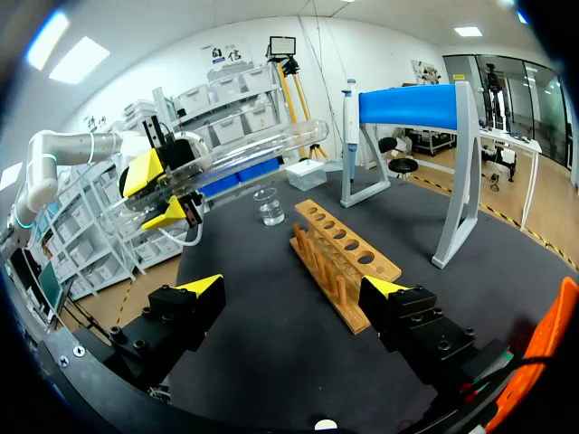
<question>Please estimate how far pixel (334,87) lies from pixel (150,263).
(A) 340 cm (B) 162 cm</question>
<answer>A</answer>
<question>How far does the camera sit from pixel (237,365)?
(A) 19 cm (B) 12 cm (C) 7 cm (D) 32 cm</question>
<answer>A</answer>
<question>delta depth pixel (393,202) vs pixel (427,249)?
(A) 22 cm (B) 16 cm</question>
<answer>B</answer>
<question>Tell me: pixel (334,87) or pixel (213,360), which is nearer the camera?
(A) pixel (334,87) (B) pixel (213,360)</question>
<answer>B</answer>
